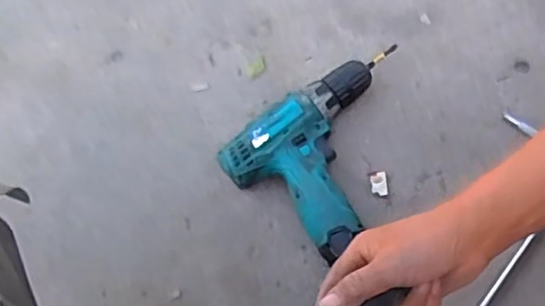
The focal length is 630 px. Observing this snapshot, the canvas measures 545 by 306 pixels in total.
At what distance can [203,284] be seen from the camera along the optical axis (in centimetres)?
64.3

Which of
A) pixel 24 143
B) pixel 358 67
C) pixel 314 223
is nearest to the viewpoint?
pixel 314 223

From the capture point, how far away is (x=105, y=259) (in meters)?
0.670

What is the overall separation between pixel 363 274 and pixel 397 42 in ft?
1.157

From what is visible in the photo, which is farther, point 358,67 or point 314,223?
point 358,67

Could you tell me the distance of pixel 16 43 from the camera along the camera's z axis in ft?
2.555

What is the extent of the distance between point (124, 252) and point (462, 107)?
0.382 m

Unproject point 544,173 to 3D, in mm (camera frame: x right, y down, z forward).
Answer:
(187, 13, 409)

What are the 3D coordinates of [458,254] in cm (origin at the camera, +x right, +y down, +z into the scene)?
(12.8, 7.0, 41.6)

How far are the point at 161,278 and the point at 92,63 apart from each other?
10.55 inches

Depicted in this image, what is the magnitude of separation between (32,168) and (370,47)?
0.392m

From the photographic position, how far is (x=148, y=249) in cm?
66.2

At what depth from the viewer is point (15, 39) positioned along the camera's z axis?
782mm

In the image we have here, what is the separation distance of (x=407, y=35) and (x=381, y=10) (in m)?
0.049

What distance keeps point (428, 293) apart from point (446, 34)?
1.185ft

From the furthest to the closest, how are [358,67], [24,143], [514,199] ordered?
[24,143] > [358,67] > [514,199]

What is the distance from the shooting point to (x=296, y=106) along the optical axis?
64.8cm

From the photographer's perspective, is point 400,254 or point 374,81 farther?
point 374,81

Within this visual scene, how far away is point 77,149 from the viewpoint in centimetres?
72.7

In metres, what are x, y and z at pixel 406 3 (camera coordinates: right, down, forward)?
(0.154, -0.173, 0.719)

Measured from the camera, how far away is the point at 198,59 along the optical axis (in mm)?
745

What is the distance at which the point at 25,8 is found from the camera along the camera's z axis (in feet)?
2.614

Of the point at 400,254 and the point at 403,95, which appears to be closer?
the point at 400,254
